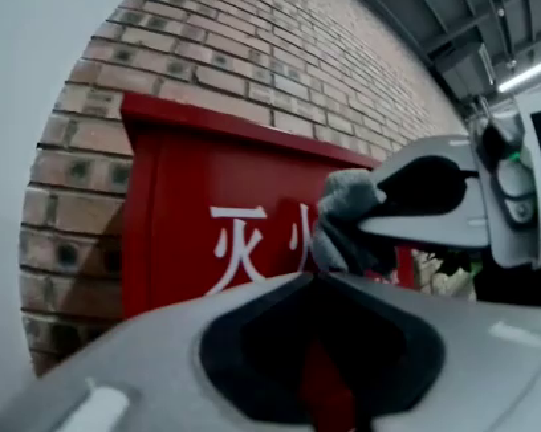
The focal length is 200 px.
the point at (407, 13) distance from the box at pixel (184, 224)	2.927 meters
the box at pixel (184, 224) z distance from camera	0.134 meters
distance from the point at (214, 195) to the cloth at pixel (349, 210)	0.096 meters
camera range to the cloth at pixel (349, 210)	0.131 meters
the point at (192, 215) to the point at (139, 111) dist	0.078 meters
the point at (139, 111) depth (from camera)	0.113 meters
